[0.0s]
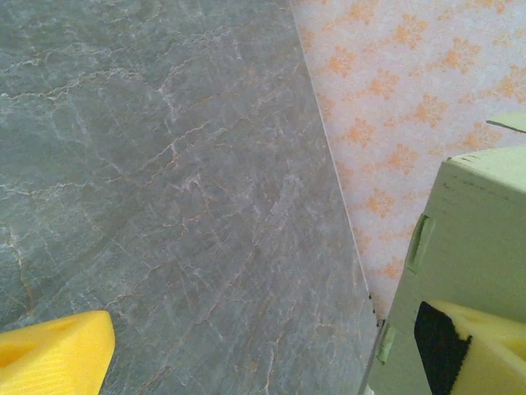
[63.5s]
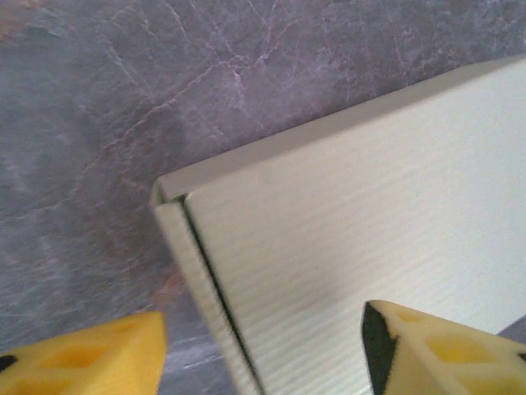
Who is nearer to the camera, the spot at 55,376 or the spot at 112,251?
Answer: the spot at 55,376
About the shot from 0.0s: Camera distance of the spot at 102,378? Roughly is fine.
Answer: around 89 mm
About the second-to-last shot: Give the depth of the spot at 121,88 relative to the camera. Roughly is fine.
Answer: around 218 mm
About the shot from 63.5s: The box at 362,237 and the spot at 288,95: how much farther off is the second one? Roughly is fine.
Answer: around 29 mm
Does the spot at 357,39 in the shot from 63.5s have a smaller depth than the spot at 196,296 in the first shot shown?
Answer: yes
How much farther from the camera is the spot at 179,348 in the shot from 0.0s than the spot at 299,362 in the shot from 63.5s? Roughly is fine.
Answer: 116 mm
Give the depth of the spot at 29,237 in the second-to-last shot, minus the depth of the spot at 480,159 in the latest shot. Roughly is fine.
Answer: 45 mm
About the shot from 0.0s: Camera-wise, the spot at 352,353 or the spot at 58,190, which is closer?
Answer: the spot at 58,190
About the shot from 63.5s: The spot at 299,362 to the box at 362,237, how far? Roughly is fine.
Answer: around 43 mm
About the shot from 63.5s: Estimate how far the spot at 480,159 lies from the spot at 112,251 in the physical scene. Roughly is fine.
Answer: around 133 mm
